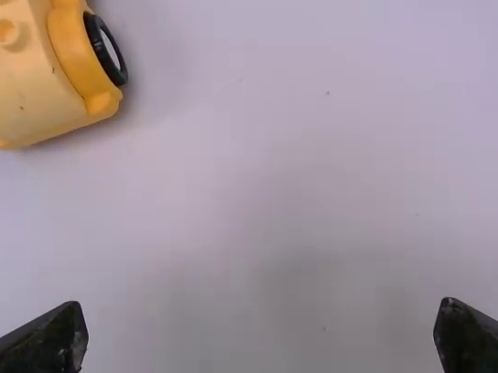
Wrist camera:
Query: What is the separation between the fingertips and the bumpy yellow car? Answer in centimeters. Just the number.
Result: 10.3
